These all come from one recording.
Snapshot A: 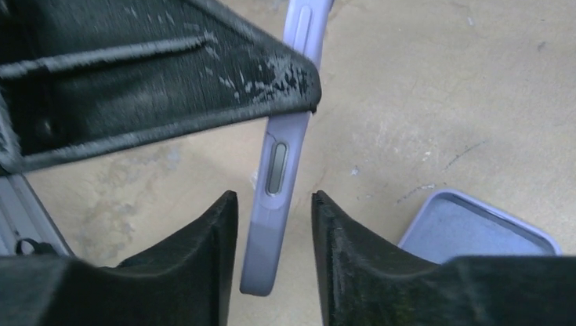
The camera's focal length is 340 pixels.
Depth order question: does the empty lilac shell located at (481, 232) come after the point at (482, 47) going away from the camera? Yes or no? No.
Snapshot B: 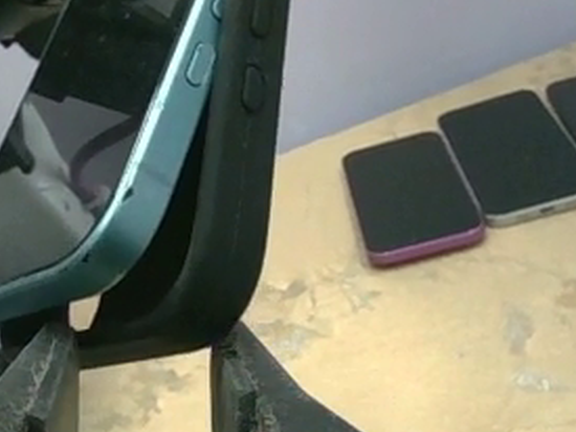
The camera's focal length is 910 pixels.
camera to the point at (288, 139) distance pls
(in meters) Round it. 0.76
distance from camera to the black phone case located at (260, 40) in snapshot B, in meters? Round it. 0.13
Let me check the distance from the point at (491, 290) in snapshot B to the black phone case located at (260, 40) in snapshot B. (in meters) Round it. 0.40
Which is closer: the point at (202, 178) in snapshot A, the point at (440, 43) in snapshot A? point at (440, 43) in snapshot A
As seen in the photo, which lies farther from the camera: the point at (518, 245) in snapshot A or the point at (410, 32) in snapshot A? point at (410, 32) in snapshot A
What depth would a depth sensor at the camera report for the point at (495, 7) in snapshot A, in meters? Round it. 0.27
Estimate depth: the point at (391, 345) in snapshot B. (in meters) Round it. 0.50
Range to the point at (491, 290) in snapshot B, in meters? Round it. 0.52
